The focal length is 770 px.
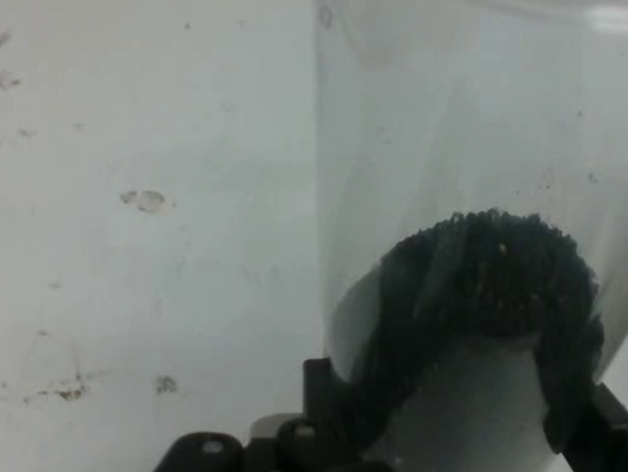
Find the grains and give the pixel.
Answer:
(487, 272)

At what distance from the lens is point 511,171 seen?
0.324 metres

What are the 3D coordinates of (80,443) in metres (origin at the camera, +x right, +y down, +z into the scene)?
(-0.084, 0.074, 0.278)

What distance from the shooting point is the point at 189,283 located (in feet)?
1.046

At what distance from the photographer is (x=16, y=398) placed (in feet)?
0.958

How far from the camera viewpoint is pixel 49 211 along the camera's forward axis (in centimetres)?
35.1

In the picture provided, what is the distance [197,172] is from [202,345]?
3.69 inches

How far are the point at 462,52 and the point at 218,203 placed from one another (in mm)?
128

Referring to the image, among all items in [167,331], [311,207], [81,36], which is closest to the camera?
[167,331]

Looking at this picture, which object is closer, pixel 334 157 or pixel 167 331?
pixel 167 331

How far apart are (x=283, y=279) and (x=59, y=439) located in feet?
0.337

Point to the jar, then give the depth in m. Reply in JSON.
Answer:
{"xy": [509, 181], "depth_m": 0.322}

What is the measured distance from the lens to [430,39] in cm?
35.6

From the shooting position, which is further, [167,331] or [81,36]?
[81,36]

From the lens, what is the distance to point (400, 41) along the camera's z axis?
362 mm

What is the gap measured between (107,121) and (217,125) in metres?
0.056

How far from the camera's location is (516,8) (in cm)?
35.3

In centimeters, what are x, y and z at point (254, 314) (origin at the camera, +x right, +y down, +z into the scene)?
(-2.3, 3.1, 30.6)

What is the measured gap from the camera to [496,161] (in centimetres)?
32.6
